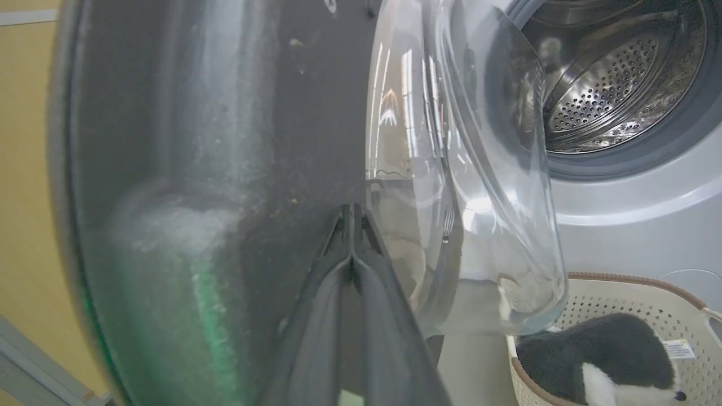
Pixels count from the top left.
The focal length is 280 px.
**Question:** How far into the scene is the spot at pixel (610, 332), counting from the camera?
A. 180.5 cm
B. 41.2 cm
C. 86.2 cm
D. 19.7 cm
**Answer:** B

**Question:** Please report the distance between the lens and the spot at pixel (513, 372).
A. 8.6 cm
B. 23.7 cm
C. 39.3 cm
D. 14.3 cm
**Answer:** C

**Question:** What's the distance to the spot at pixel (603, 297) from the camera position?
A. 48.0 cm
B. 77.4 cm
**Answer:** A

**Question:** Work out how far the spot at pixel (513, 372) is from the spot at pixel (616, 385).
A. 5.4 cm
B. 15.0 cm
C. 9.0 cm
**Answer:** B

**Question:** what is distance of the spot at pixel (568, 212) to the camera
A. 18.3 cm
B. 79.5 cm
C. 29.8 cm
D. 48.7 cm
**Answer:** D

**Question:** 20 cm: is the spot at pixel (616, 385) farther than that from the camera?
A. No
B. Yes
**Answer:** B

